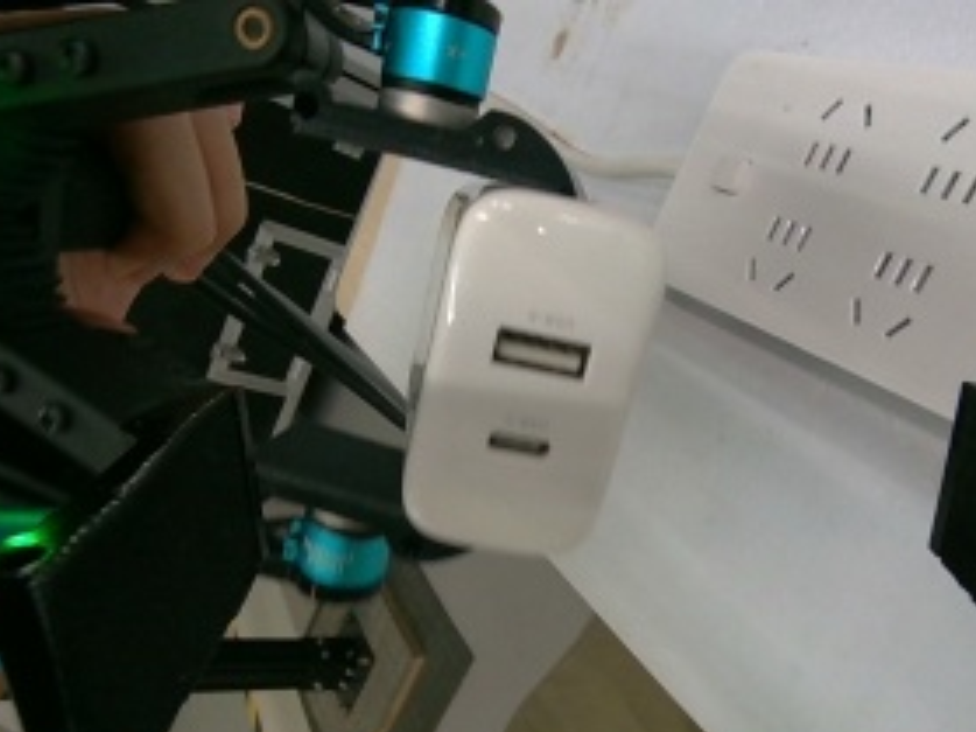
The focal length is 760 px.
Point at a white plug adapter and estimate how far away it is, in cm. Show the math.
Pixel: (550, 271)
Edge pixels: (494, 548), (565, 201)
Size in pixels = sqrt((565 - 494)**2 + (548 - 201)**2) = 354 px
Real size ~ 4.7 cm
Depth = focal length * real size / size in pixels = 760 * 4.7 / 354 = 10.1 cm
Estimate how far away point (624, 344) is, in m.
0.098
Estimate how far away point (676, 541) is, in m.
0.287
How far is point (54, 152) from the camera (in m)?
0.124
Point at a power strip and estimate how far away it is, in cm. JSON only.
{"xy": [960, 225], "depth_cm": 19.9}
